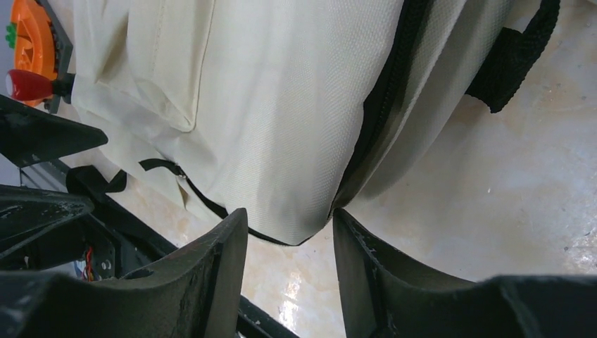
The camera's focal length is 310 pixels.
**Question:** Give me the range from the camera to the spot at (x=99, y=277). In inches, please. Leave out the unit.
**Answer:** 17

**Question:** Camera-wise, the spot at (x=468, y=57) or the spot at (x=20, y=235), which is closer?
**Answer:** spot at (x=468, y=57)

**Question:** dist the spot at (x=20, y=235) to the spot at (x=46, y=143) in inches? Leave out the unit.
**Answer:** 3

**Question:** How far from the camera would you say the spot at (x=293, y=286) is in inches? Leave out the unit.
**Answer:** 9

**Question:** Let me know the depth of the spot at (x=233, y=281). In inches, please. Leave out the unit.
**Answer:** 4

**Question:** Next: the spot at (x=534, y=148) or the spot at (x=46, y=143), which is closer to the camera?
**Answer:** spot at (x=534, y=148)

**Question:** I need the actual distance from the spot at (x=99, y=277) to the spot at (x=468, y=57), not the on-screen one. In inches, please. Leave out the unit.
**Answer:** 20

